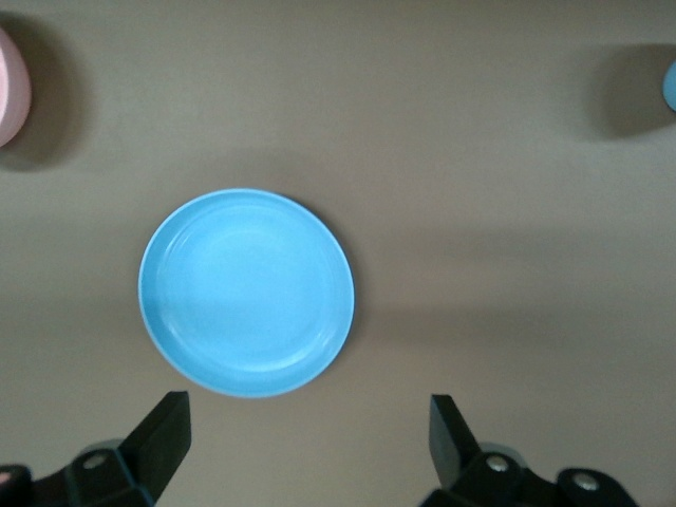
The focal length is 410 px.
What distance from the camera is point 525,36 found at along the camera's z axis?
347 millimetres

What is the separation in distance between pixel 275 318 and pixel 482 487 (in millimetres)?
316

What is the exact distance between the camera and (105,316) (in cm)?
40.6

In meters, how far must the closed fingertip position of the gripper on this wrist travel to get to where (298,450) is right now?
0.307

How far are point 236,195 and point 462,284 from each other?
0.741 ft

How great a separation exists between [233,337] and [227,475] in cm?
16.4

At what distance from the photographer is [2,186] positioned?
1.254 feet

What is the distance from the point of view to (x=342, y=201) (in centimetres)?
37.8

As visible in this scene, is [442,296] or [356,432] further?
[356,432]

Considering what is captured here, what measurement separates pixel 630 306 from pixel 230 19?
1.488 feet

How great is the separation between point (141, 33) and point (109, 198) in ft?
0.490

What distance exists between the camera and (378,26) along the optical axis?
0.348 m

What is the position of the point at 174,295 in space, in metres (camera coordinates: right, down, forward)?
(-0.159, 0.038, 0.390)

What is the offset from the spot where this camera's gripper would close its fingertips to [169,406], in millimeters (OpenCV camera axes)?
(-46, -9, -28)

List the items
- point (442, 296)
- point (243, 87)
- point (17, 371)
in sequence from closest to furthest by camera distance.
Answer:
point (243, 87) → point (442, 296) → point (17, 371)

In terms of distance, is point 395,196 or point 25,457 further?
point 25,457

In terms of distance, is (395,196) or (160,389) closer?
(395,196)

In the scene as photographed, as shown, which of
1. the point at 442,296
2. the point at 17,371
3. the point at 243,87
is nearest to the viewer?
the point at 243,87

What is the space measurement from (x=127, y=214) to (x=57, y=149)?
0.279 feet

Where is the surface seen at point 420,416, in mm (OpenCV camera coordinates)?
(82, 166, 419)

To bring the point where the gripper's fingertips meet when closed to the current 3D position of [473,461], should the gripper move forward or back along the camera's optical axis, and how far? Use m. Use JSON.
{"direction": "back", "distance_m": 0.056}

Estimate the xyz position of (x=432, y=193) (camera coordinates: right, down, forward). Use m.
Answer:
(0.084, -0.056, 0.374)

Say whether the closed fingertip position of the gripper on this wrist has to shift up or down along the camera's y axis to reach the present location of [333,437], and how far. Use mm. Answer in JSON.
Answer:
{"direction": "down", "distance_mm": 132}

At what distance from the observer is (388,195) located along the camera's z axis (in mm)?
376

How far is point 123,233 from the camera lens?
1.276 ft

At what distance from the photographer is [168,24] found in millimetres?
351

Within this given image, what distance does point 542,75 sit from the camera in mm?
352
